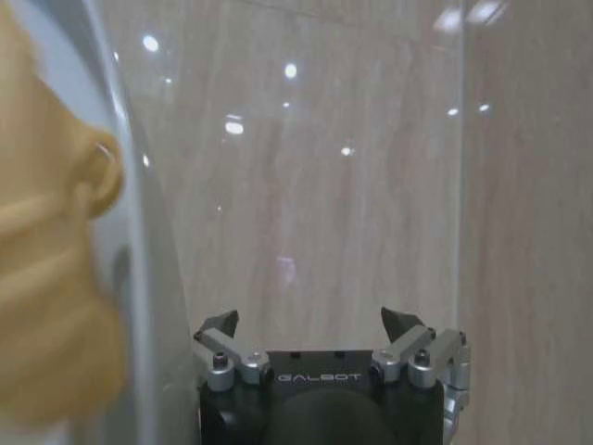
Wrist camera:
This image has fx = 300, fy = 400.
[request] So how far away from us is the surface at (207, 69) in this picture (centimeters)? A rough figure will do. Write numbers in words.
[reply] fifty-two centimetres
[request] Which one is more distant from the lens: the surface at (492, 388) or the surface at (196, 96)?
[reply] the surface at (196, 96)
[request] What depth does the camera see the surface at (222, 225) at (centimeters)? A rough figure will do. Write numbers in words.
[reply] fifty centimetres
[request] What is the direct line distance between the surface at (196, 96) and the surface at (196, 249) (centimeters)? A rough figure will do. Write numbers in words.
[reply] nineteen centimetres
[request] Looking at this photo, what's the depth of the surface at (384, 44) (centimeters)? A rough figure will do. Write numbers in words.
[reply] fifty-six centimetres
[request] Now find how far the surface at (176, 149) is from the surface at (207, 69). Measure in centimeters. A rough figure will do. Write numbers in words.
[reply] twelve centimetres
